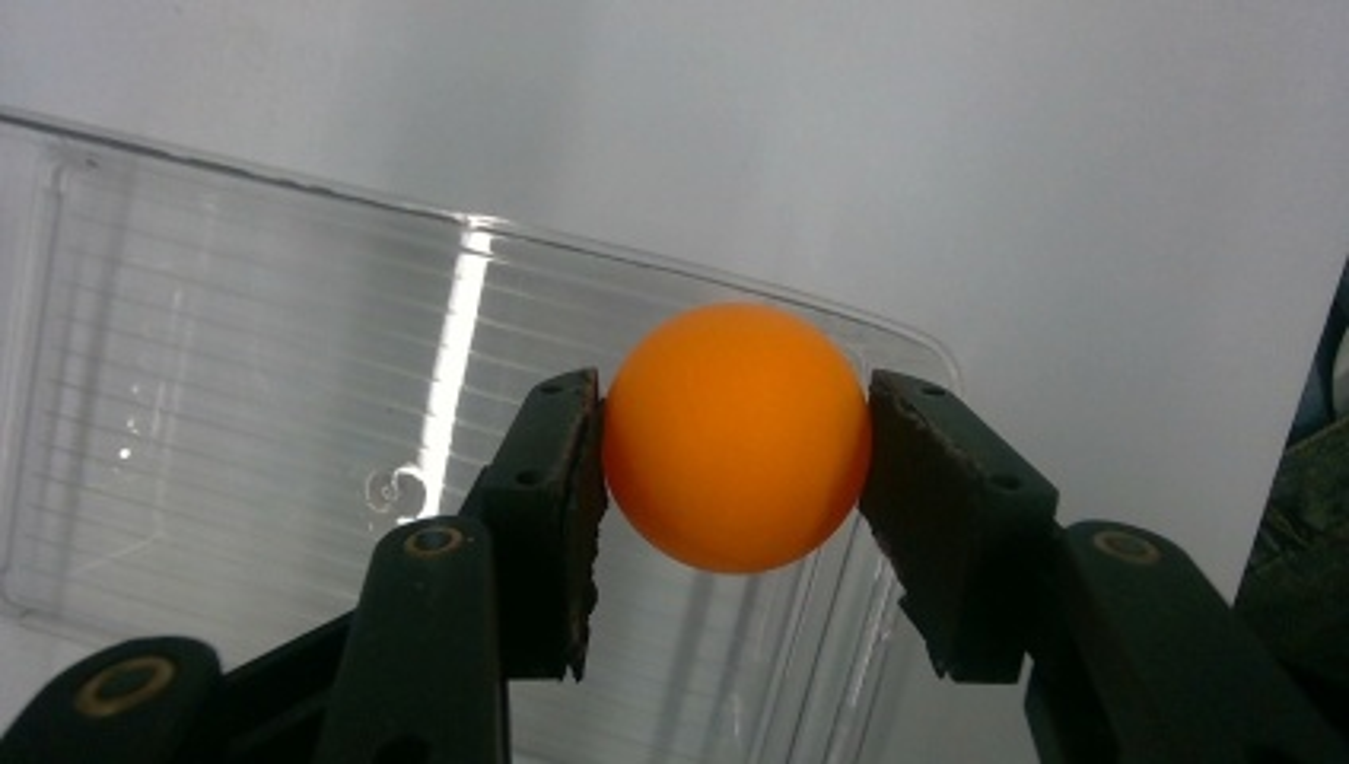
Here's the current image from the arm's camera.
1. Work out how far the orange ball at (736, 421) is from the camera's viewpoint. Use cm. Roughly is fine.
It's about 8 cm away.
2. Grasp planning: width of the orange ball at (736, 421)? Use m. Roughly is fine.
It's about 0.03 m across.
